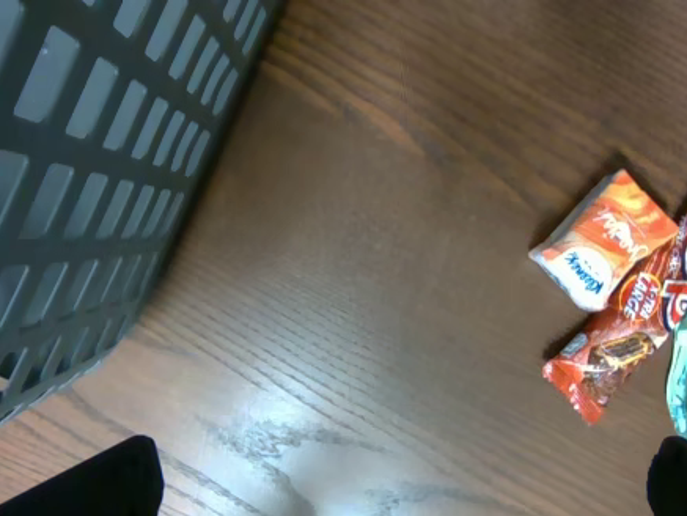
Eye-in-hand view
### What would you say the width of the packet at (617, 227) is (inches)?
I'd put it at 1.9 in.

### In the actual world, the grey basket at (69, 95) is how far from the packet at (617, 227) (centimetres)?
approx 27.0 cm

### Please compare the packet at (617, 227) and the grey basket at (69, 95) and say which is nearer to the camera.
The grey basket is the nearer one.

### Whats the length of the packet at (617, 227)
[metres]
close to 0.073 m

